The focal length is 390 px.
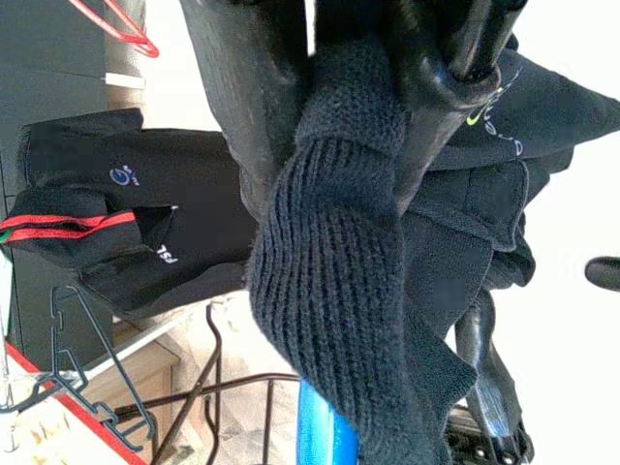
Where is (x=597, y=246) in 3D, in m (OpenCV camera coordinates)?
(0.598, 0.022, 0.784)

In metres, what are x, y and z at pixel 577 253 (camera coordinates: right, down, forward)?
(0.572, 0.037, 0.806)

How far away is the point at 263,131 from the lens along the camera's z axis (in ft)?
0.210

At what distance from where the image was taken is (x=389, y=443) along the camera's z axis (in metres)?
0.062

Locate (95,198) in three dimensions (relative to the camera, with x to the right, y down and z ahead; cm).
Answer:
(-35.8, -6.4, 64.6)

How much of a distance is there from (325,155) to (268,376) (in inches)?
47.46

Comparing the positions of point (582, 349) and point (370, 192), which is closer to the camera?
point (370, 192)

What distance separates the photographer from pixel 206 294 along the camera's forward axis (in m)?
0.759

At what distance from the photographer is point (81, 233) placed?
62.7 centimetres

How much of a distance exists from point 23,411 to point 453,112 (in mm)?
835

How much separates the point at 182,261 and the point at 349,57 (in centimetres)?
72.0

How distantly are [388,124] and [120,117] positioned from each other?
83.0 centimetres

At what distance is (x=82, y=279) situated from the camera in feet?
2.010

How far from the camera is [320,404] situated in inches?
2.79

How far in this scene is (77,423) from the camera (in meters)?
0.711

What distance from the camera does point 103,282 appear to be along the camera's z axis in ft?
2.058

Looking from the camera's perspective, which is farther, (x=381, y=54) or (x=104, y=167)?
(x=104, y=167)

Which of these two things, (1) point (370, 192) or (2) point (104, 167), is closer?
(1) point (370, 192)

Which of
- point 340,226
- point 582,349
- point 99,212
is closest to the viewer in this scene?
point 340,226

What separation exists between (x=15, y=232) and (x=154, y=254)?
0.205 m

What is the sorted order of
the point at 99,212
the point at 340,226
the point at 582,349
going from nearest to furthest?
the point at 340,226 → the point at 99,212 → the point at 582,349

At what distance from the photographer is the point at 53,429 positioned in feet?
2.456
